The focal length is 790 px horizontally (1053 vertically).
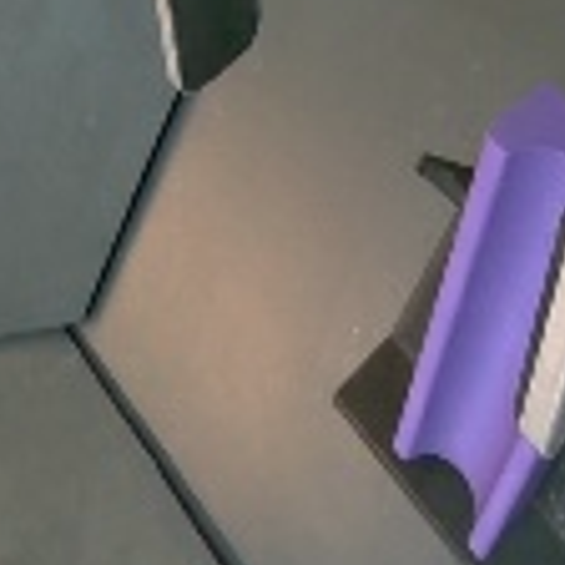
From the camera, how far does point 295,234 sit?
0.436 m

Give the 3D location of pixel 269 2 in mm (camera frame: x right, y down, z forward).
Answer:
(-6, -114, 441)

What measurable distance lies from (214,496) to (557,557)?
206 mm

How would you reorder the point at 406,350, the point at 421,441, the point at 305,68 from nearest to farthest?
the point at 421,441, the point at 406,350, the point at 305,68

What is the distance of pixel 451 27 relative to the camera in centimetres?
38.6

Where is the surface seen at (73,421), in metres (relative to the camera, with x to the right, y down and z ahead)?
(-0.131, 0.066, 0.500)

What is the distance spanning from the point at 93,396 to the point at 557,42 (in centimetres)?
31.8

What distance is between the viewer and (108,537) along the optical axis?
18.35 inches

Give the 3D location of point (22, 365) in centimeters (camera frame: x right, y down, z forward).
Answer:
(-16.7, 4.1, 51.8)

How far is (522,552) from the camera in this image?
1.140ft

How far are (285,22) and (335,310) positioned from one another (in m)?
0.121

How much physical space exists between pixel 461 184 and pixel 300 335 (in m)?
0.141

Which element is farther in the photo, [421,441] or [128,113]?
[128,113]

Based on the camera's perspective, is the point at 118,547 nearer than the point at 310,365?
No

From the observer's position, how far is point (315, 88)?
1.401 feet

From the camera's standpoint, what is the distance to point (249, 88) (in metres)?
0.450

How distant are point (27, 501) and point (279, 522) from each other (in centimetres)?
15.5

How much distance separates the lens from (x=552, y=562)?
346 mm

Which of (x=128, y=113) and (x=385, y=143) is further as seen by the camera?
(x=128, y=113)

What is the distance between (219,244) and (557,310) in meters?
0.355

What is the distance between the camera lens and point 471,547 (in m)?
0.341

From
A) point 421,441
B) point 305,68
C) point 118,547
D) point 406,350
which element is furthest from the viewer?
point 118,547

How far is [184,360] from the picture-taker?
47.9 cm
